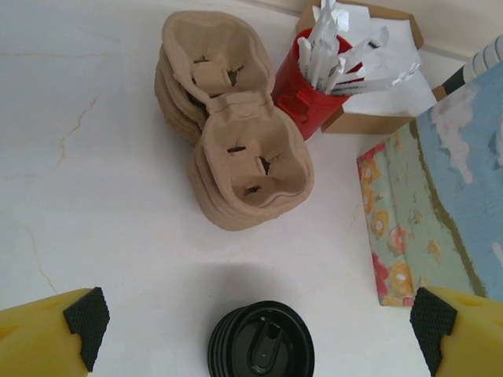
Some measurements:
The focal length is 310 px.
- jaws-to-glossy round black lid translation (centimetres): right: 1.3, then down: 19.3, then forward: 13.6
